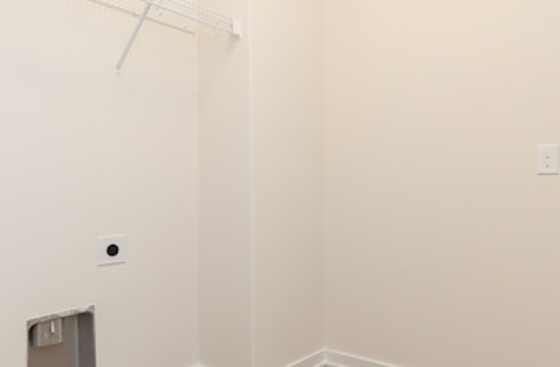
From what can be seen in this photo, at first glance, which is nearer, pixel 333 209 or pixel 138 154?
pixel 138 154

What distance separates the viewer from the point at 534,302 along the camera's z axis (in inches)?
77.6

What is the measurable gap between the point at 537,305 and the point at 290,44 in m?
1.72

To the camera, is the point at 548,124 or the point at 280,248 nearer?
the point at 548,124

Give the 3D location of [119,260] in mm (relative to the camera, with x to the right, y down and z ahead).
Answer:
(-713, 349, 2181)

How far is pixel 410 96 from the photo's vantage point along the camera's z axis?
7.71 feet

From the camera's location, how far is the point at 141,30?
2266mm

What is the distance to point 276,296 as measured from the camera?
239 cm

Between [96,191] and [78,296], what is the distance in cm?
45

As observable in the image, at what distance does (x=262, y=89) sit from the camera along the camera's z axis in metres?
2.33

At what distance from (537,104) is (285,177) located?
3.98ft

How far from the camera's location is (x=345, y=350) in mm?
2625

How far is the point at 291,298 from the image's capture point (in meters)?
2.49

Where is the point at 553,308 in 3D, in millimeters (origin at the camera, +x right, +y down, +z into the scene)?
(1156, 530, 1925)

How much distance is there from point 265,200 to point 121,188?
25.9 inches

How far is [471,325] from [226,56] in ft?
5.73

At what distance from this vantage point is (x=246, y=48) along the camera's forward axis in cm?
229

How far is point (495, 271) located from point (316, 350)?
1.11m

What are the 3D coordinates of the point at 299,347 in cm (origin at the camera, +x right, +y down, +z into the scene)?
(11, 89, 254)

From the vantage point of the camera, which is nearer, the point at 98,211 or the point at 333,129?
the point at 98,211

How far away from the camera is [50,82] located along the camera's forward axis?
1.97 m
